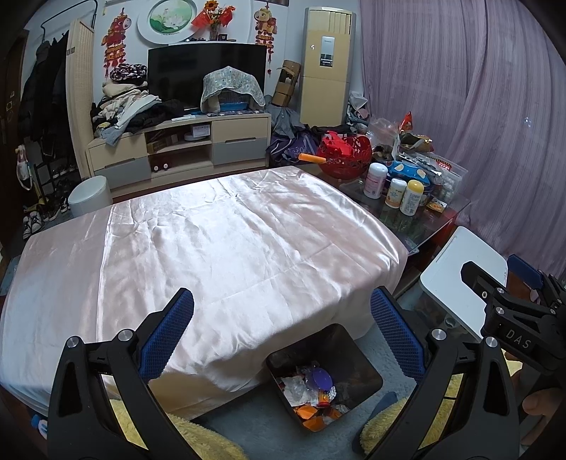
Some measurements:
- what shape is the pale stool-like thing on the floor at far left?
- cylindrical
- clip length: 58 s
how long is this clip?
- The clip is 58 s long.
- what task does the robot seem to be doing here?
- It looks like it's putting trash into the dark bin next to the covered table.
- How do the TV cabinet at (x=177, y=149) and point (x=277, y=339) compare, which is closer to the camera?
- Point (x=277, y=339).
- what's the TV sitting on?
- a low cabinet with drawers
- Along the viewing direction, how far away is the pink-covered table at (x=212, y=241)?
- 42.9 centimetres.
